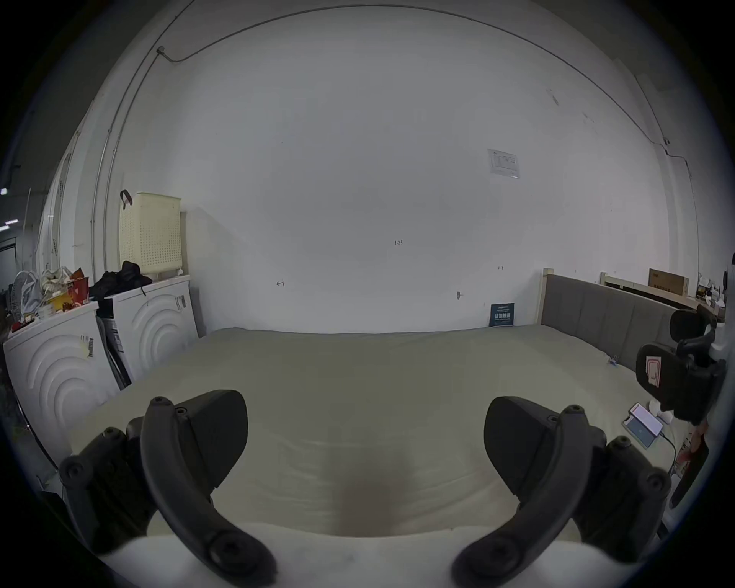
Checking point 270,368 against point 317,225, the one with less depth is point 270,368.
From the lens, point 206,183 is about 99.6 centimetres away.
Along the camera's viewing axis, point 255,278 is 112.0 centimetres out.
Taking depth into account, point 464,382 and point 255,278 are 113.4 centimetres apart.
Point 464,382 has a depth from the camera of 62.7 centimetres.
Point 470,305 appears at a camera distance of 113.9 centimetres.
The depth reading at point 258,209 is 104.0 centimetres.
